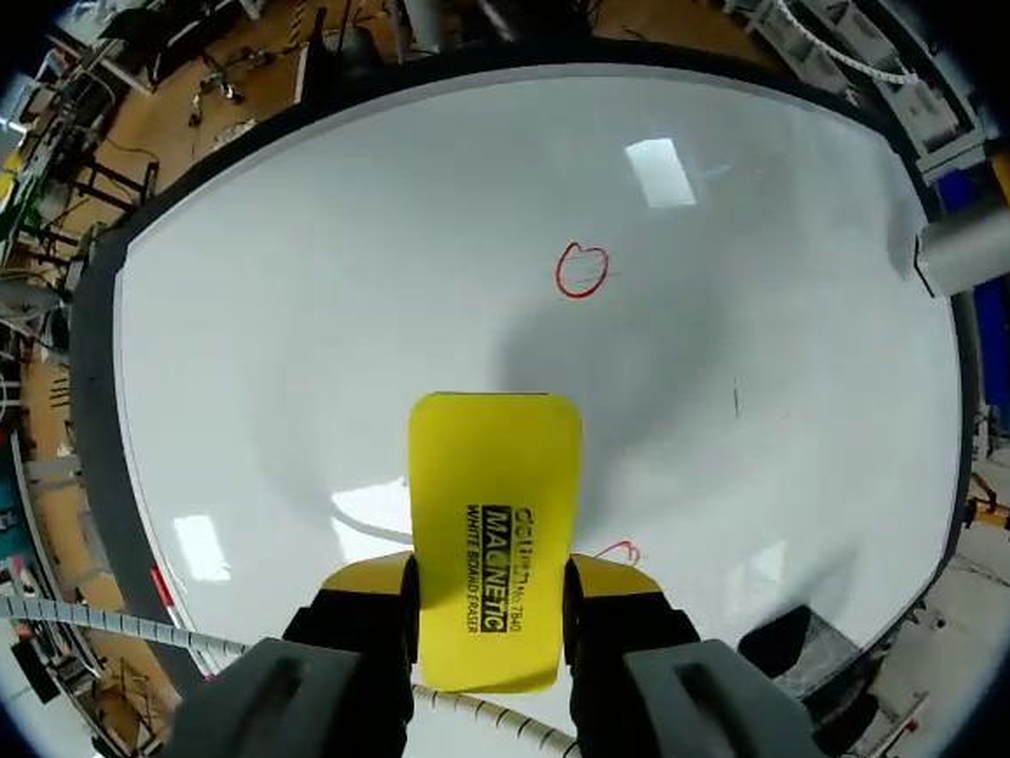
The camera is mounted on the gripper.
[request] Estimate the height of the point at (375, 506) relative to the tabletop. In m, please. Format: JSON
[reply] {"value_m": 0.000}
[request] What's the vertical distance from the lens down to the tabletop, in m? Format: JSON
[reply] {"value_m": 0.179}
